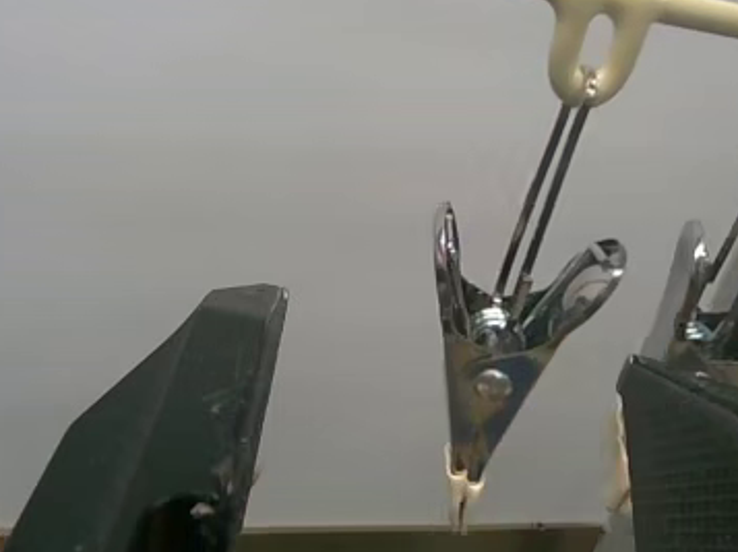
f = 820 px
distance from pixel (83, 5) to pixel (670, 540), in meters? roughly 0.627 m
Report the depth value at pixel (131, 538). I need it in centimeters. Looks like 6.1 cm.
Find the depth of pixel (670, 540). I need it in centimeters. It's about 8.3 cm away.
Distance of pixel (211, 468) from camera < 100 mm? yes
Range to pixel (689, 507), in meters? 0.081 m or so.
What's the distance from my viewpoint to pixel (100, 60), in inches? Depth: 25.0 in.
